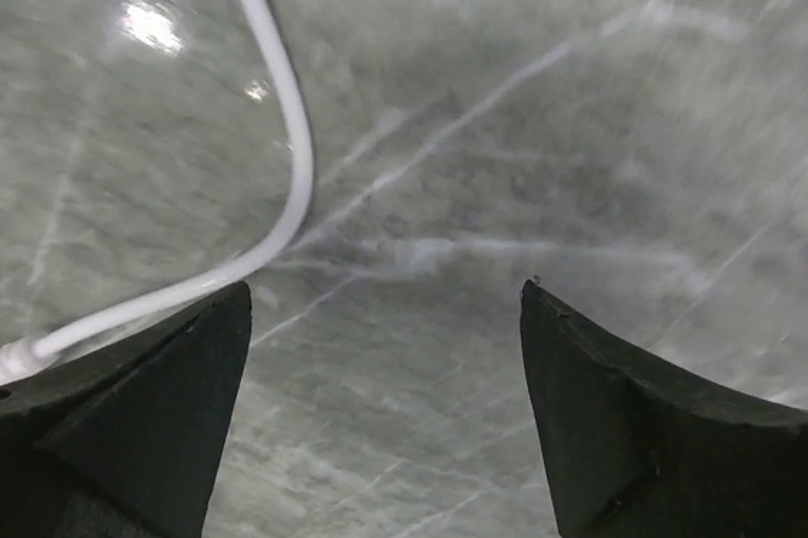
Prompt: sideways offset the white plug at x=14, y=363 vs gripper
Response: Estimate: 12.2 centimetres left.

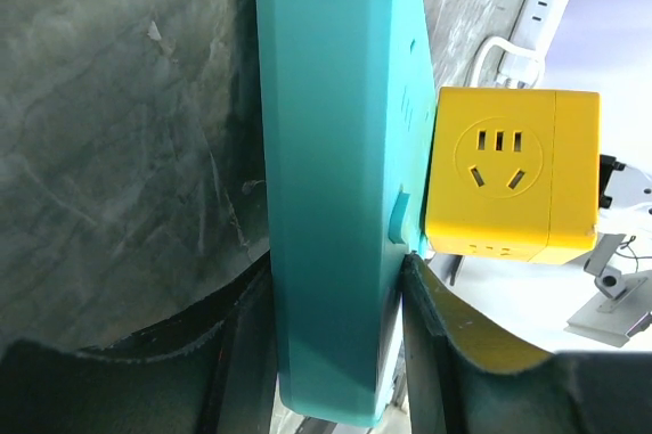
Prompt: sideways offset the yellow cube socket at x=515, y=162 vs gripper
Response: Estimate: 6.3 centimetres right.

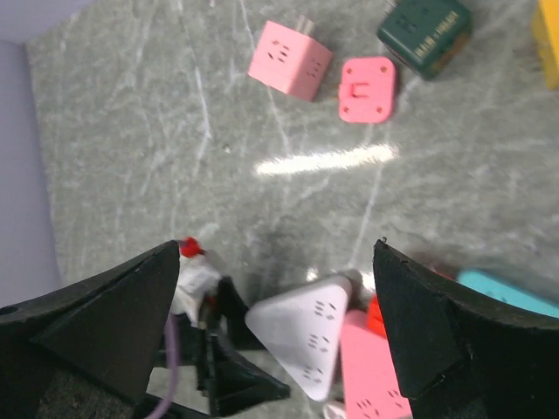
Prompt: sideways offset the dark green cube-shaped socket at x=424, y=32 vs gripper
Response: Estimate: 11.9 centimetres right.

